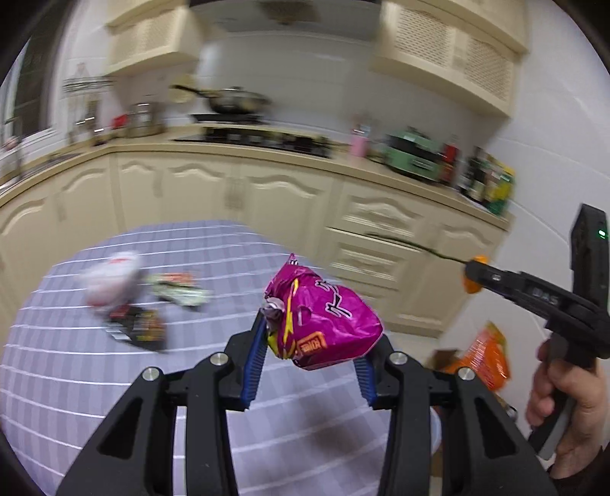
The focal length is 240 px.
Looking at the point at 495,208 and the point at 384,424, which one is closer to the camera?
the point at 384,424

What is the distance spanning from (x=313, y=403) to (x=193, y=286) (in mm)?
207

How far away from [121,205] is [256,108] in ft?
3.075

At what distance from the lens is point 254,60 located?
1029 millimetres

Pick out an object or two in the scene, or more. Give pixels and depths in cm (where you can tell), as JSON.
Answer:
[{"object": "grey checked cloth", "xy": [95, 382]}, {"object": "crumpled magenta snack bag", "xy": [324, 324], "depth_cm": 8.2}, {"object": "white crumpled bag", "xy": [109, 279], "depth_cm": 20.6}, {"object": "green-white wrapper", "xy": [179, 290], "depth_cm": 26.7}, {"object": "dark wrapper", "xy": [137, 328], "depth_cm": 20.1}]

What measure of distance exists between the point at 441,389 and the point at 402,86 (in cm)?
146.4

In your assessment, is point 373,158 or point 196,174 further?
point 373,158

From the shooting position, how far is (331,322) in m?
0.083

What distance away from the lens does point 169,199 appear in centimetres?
96.5

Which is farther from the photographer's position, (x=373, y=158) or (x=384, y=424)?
(x=373, y=158)

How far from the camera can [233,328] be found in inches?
9.83

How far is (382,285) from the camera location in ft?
3.401

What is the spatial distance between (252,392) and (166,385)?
0.103ft

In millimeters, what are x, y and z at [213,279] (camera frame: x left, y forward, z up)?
(130, 309, -35)

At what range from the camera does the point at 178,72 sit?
42.04 inches

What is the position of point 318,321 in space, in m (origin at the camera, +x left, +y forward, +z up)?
(-0.004, 0.084, -0.025)

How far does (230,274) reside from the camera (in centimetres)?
32.5

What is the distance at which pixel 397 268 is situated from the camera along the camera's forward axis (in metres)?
0.977
